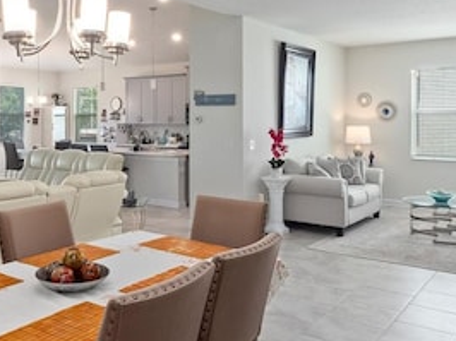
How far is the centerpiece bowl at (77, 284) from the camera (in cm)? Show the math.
Endpoints: (35, 278), (109, 273)
True size ≈ 29.0 cm
Apparent size = √((109 − 35)² + (278 − 273)²) = 74 px
Focal length ≈ 530 px
Distance from the camera = focal length × true size ÷ apparent size = 530 × 29.0 ÷ 74 = 207.7 cm
